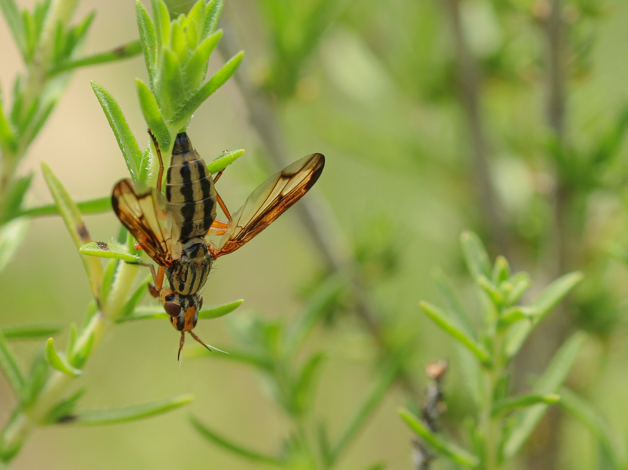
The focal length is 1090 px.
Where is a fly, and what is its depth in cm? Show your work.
Position in the image: (198, 220)
Edge pixels: (152, 259), (318, 153)
Span in pixels = √((318 - 152)² + (259 - 153)²) = 197 px
Physical span ≈ 1.3 cm
Distance = focal length · physical span / span in pixels = 1090 · 1.3 / 197 = 7.2 cm
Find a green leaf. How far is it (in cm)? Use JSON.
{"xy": [73, 227], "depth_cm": 6.0}
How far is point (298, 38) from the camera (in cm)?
9.1
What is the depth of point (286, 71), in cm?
9.2
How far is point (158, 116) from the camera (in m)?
0.055
